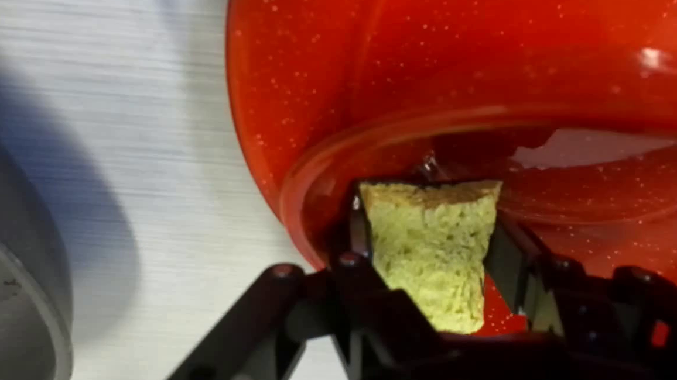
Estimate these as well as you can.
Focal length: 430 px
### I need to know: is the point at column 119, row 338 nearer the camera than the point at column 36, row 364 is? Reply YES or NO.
NO

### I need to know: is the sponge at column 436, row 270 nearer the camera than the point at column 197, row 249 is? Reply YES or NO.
YES

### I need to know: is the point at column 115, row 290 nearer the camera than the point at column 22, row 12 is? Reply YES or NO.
NO

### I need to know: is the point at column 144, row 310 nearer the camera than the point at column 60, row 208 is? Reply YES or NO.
NO

